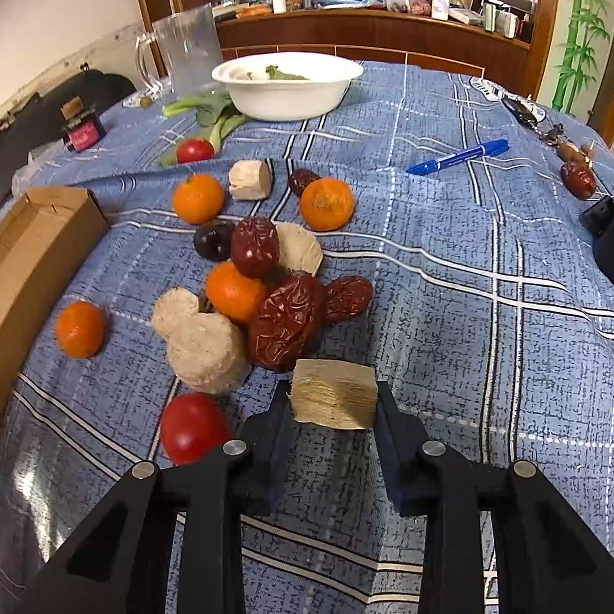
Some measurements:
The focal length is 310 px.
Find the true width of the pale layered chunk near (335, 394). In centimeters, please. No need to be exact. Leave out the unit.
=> 3
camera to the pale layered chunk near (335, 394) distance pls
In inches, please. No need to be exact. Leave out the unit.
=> 4
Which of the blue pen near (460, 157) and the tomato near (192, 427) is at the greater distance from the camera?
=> blue pen
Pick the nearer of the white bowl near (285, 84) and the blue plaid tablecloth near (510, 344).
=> blue plaid tablecloth
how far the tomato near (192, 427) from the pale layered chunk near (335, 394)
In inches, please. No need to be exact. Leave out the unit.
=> 2
